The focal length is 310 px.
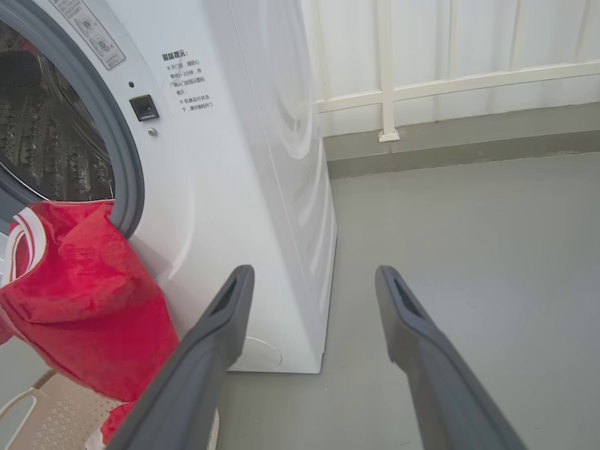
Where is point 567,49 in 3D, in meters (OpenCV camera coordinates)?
(0.750, -0.491, 0.810)

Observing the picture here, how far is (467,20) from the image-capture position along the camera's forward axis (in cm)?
80.4

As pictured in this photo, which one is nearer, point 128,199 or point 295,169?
point 128,199

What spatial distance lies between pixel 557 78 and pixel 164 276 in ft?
3.654

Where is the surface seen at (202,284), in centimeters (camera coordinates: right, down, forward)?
(-12.0, 7.3, 37.9)

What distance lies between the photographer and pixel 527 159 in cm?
84.7

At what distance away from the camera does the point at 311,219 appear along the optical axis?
0.472 metres

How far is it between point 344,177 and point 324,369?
2.074 ft

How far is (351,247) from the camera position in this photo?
715 mm

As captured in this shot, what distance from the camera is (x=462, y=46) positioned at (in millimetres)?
841

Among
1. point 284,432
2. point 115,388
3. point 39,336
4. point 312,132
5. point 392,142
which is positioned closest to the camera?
point 39,336

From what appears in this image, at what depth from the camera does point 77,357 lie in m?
0.338

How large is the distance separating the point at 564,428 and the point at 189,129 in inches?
21.28

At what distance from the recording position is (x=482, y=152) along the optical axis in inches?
34.38

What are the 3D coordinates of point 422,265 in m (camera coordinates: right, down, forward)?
(0.253, 0.083, 0.627)

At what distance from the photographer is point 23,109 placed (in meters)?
0.475

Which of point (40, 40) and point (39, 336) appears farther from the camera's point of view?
point (39, 336)

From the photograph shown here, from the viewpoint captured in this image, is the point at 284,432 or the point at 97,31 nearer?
the point at 97,31

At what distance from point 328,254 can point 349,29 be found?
65.7 cm

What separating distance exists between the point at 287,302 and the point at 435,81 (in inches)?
32.94

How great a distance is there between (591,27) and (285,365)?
1.146 meters

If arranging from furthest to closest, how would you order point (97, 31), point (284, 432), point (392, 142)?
point (392, 142) > point (284, 432) > point (97, 31)

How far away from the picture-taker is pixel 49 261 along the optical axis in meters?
0.354
